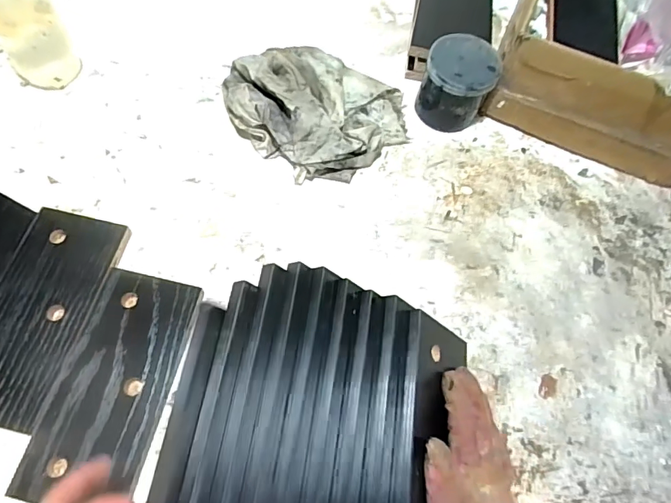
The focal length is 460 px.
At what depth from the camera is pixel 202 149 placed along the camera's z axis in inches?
21.23

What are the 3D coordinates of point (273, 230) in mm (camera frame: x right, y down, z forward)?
(-68, -22, 500)

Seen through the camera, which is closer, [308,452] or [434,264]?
[308,452]

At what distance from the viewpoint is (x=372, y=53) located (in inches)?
24.99

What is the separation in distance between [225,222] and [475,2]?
46.4 cm

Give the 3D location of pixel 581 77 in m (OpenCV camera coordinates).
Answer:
(0.266, -0.189, 0.518)

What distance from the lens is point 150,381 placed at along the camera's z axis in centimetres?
40.5

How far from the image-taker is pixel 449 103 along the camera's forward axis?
0.555 meters

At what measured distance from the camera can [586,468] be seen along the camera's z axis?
0.430 metres

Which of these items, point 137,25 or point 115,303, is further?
point 137,25

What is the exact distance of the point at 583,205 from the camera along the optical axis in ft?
1.859

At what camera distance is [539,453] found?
1.415ft

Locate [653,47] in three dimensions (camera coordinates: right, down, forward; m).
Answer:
(0.346, -0.223, 0.524)

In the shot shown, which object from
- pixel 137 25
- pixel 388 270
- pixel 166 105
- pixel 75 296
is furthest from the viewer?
pixel 137 25

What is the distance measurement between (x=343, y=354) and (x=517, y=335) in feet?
0.672

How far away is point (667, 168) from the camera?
1.869 ft

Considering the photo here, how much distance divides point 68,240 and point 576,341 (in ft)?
1.719

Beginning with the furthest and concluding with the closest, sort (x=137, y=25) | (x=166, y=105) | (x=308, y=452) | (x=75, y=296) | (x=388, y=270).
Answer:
(x=137, y=25), (x=166, y=105), (x=388, y=270), (x=75, y=296), (x=308, y=452)

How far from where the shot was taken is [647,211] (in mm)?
573

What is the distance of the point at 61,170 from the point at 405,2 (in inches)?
20.58

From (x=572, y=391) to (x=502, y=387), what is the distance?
2.66 inches

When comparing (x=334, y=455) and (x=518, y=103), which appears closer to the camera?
(x=334, y=455)

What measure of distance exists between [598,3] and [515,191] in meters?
0.227
